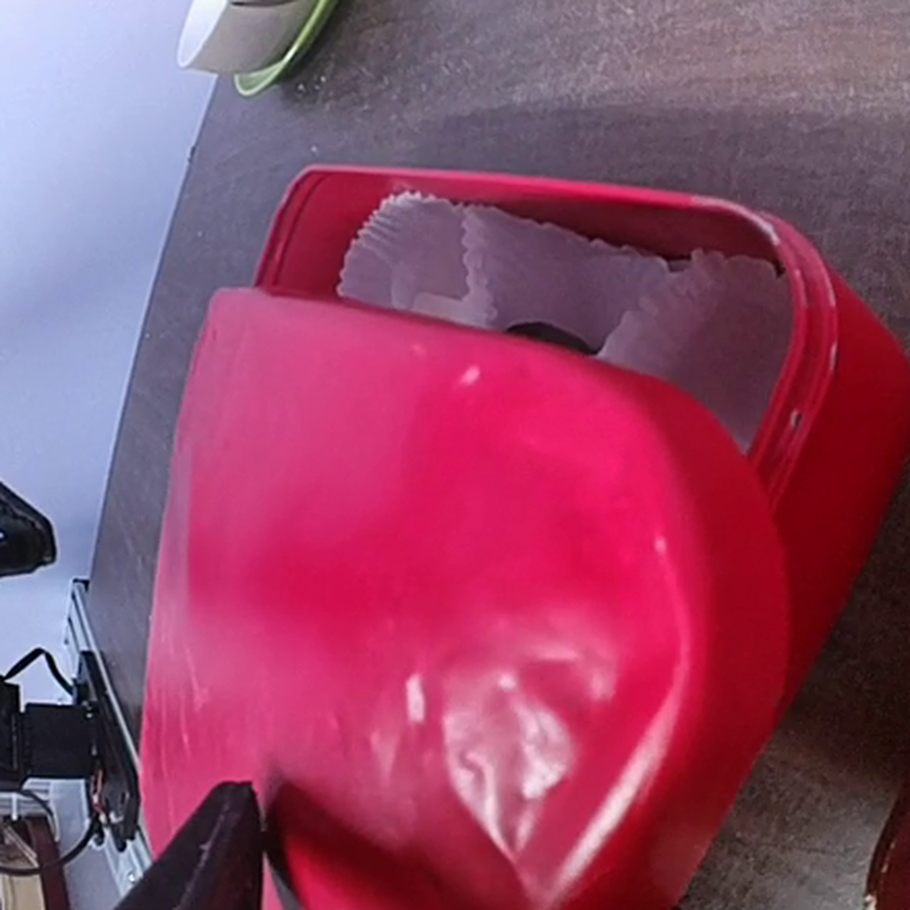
The red lid sideways from the fingers: how far? [millimetres]

right: 8 mm

distance from camera to the red lid? [millimetres]

73 mm

